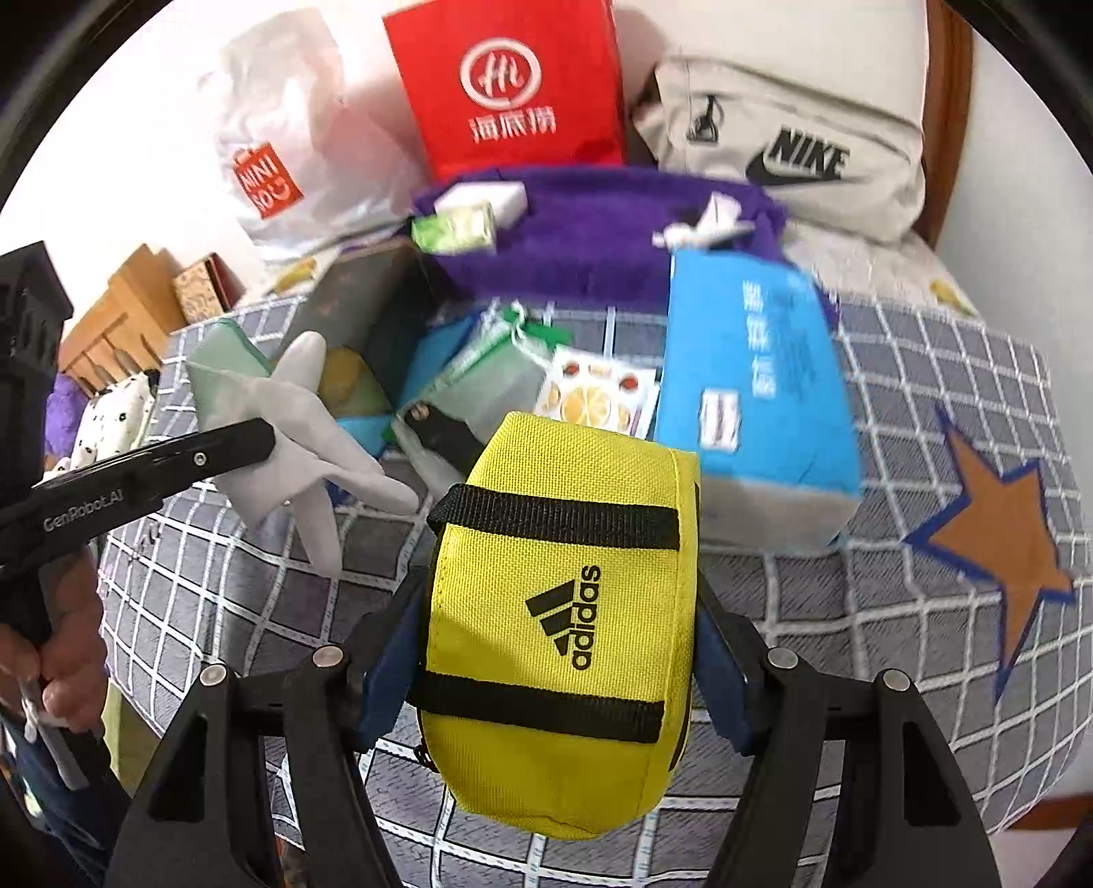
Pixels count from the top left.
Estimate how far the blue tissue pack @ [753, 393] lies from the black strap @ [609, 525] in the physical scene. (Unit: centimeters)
Just about 9.5 centimeters.
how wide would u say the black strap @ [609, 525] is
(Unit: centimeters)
I'd say 1.0 centimeters.
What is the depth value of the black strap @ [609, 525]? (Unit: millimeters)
About 101 millimeters.
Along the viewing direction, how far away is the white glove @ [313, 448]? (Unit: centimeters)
I'd estimate 16.0 centimeters.
